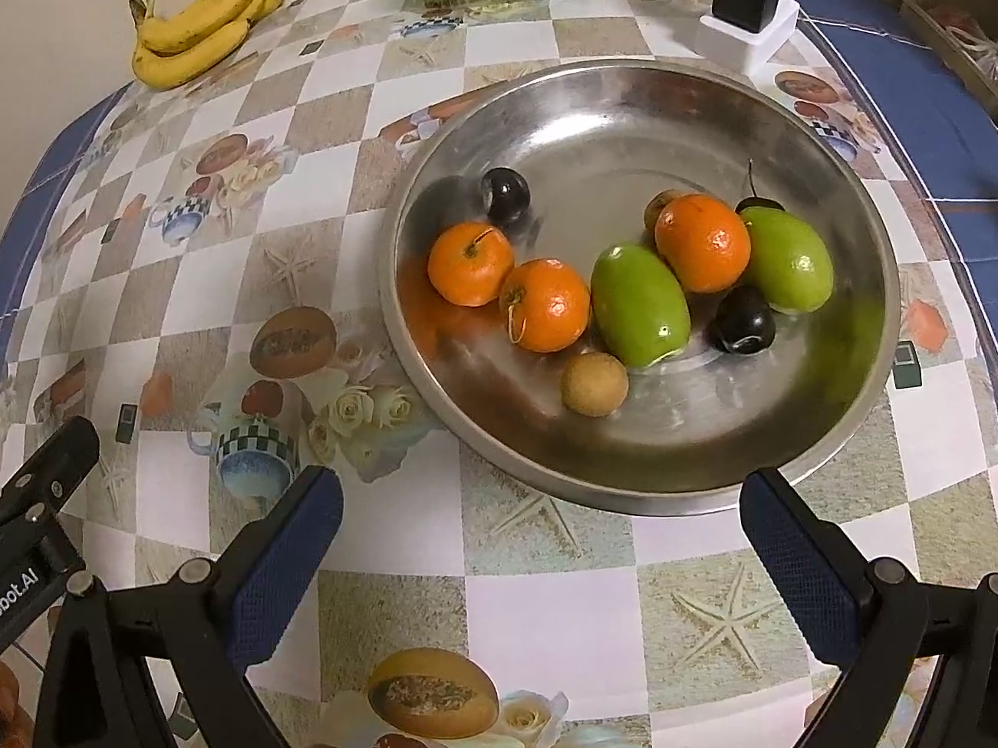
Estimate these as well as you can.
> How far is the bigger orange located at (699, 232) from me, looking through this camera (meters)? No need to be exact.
0.17
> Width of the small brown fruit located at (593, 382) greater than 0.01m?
yes
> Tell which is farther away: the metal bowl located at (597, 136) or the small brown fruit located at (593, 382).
metal bowl
